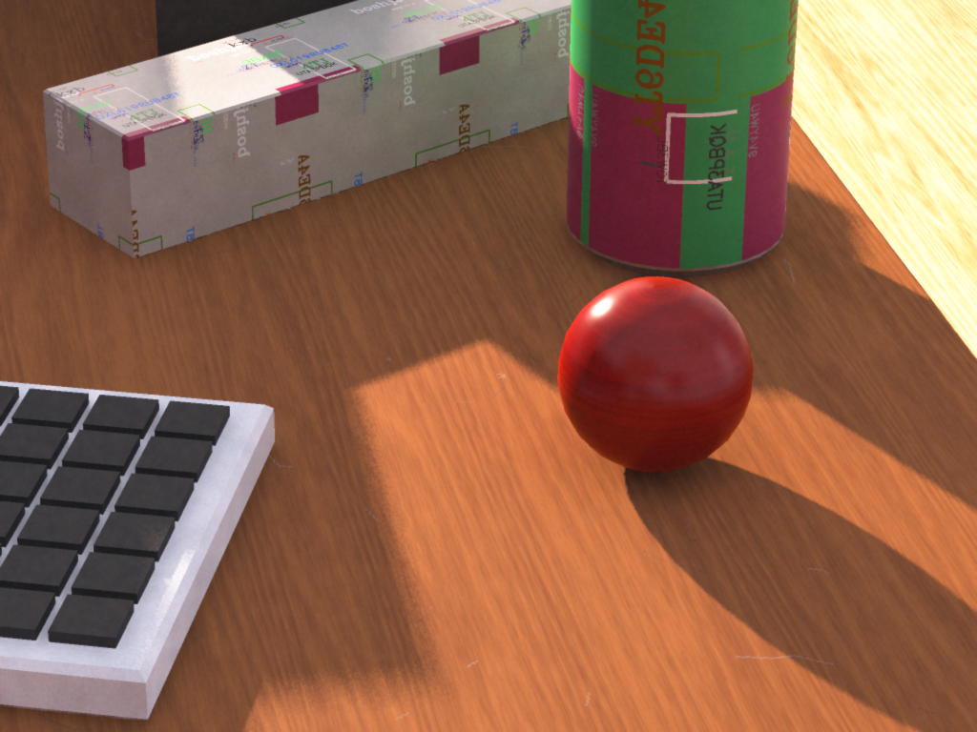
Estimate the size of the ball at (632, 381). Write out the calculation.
Actual size ≈ 5.0 cm
Opposite edges: (562, 405), (747, 343)
Size in pixels = √((747 - 562)² + (405 - 343)²) = 195 px
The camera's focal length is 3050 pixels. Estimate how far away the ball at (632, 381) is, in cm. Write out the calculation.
Depth = focal length · actual size / size in pixels = 3050 · 5.0 / 195 = 78.2 cm
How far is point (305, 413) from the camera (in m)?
0.827
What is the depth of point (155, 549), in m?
0.733
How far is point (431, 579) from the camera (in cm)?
75.4
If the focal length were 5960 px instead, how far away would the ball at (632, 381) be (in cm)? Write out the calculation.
Depth = focal length · actual size / size in pixels = 5960 · 5.0 / 195 = 152.8 cm
